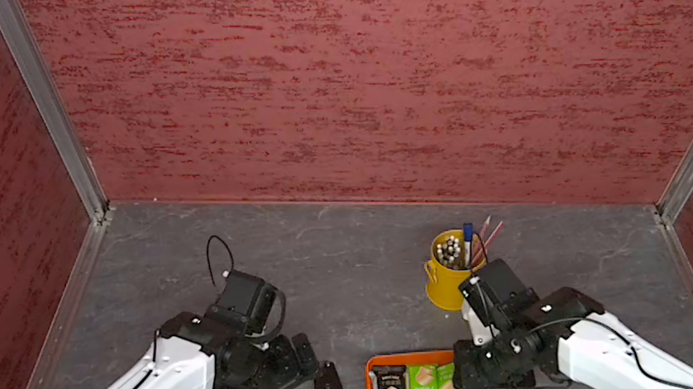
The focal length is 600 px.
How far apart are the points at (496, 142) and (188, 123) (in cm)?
58.8
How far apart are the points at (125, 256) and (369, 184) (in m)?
0.50
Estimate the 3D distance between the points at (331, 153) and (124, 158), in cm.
40.9
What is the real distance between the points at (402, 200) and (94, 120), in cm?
62.2
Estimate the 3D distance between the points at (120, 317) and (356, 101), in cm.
57.0
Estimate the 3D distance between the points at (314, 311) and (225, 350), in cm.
45.4
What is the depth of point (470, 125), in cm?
111.9
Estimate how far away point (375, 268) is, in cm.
113.7
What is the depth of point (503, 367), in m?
0.72
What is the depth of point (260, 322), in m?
0.72
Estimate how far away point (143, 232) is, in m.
1.20
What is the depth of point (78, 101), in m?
1.08
